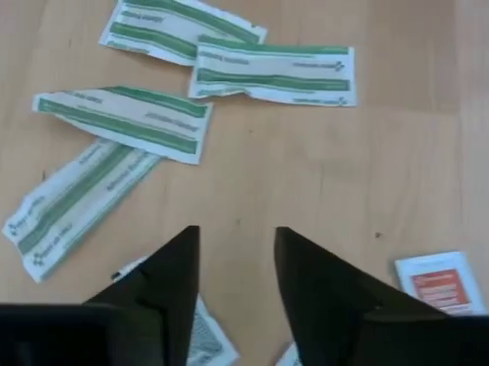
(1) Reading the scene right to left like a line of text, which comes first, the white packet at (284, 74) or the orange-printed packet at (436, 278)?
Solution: the orange-printed packet
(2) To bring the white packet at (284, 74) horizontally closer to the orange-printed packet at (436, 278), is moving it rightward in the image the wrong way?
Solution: no
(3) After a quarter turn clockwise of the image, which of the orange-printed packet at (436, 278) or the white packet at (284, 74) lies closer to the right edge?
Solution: the white packet
